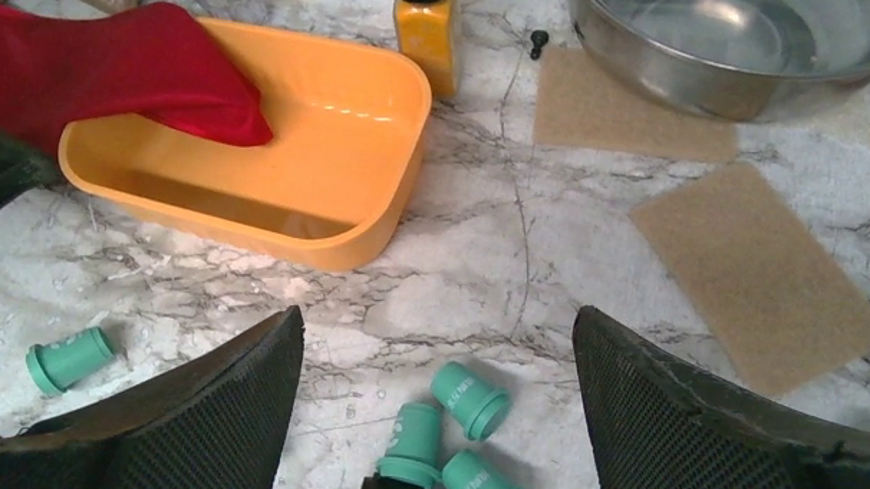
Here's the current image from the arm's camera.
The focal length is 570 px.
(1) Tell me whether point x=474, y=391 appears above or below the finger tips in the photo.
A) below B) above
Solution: A) below
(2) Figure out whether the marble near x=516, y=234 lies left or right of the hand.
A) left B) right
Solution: B) right
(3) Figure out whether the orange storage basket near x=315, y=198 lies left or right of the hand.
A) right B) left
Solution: B) left
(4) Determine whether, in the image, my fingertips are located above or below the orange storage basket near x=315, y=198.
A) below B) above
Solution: A) below
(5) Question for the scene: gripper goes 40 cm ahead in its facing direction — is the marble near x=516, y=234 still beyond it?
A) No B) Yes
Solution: A) No
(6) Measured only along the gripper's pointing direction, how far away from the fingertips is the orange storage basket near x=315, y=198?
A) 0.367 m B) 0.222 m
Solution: B) 0.222 m
